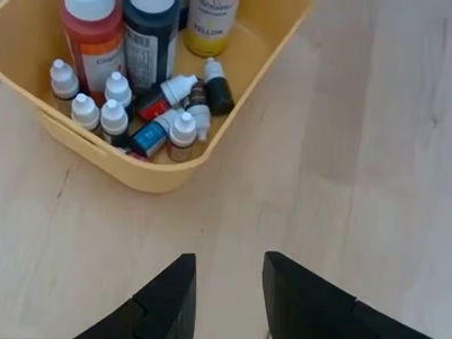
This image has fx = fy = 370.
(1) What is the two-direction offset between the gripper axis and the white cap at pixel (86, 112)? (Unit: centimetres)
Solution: 7.3 cm left and 3.3 cm up
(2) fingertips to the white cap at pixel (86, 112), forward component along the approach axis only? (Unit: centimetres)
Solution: 13.9 cm
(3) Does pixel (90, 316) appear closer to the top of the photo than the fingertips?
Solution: no
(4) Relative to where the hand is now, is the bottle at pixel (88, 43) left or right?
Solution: left
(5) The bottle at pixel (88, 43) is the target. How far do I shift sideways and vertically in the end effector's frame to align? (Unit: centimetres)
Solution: 6.8 cm left and 7.3 cm up
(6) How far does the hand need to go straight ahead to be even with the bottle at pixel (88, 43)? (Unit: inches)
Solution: 5.4 in
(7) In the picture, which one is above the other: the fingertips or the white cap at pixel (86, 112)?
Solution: the white cap at pixel (86, 112)
